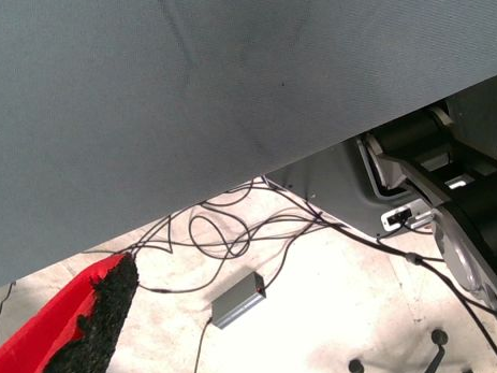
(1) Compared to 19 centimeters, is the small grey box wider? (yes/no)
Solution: no
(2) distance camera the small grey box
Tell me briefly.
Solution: 143 centimeters from the camera.
